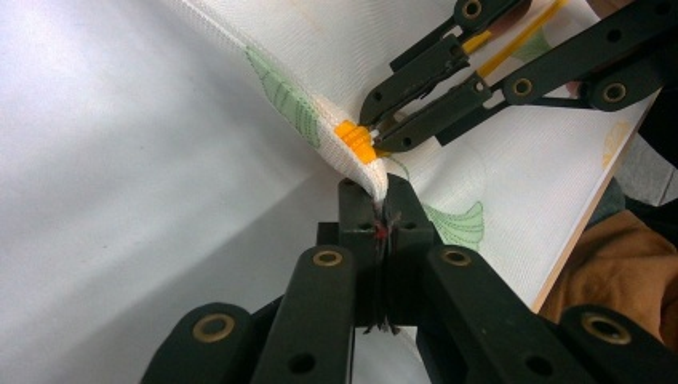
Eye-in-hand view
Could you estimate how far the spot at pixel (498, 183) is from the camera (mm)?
176 millimetres
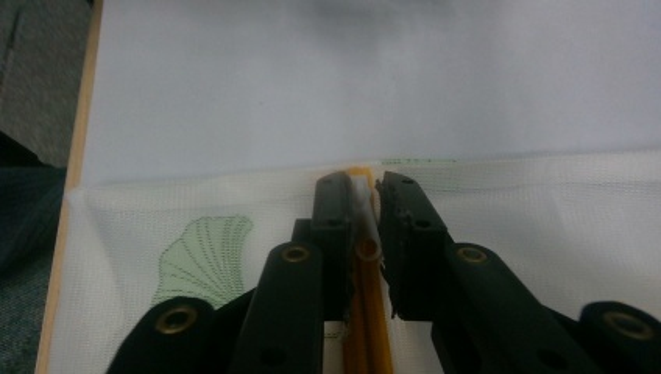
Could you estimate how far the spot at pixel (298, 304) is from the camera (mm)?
52 millimetres
